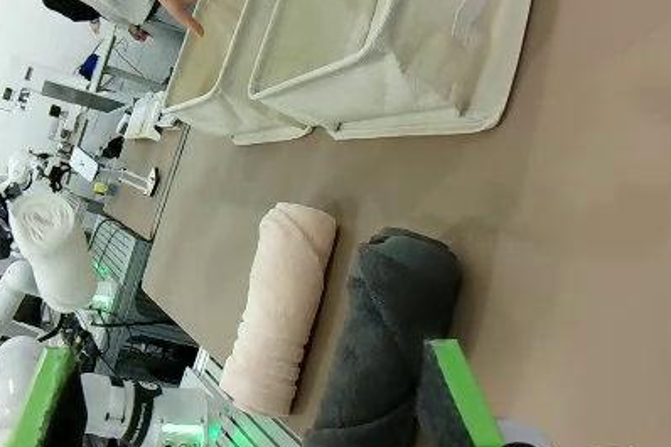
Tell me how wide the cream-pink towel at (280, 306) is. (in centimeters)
7.1 centimeters
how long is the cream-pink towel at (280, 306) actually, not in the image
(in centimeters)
21.4 centimeters
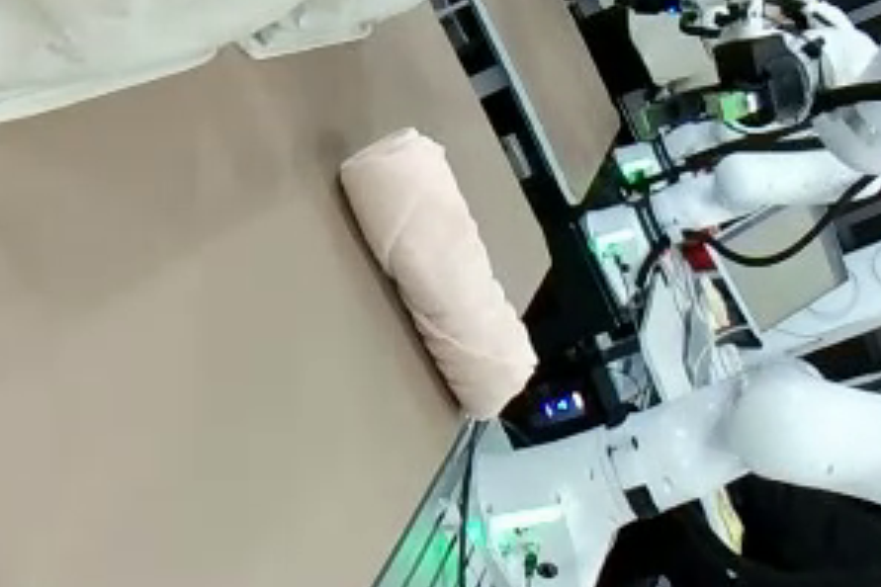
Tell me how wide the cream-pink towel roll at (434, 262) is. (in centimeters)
7.1 centimeters
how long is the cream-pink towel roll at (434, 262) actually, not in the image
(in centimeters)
22.0 centimeters
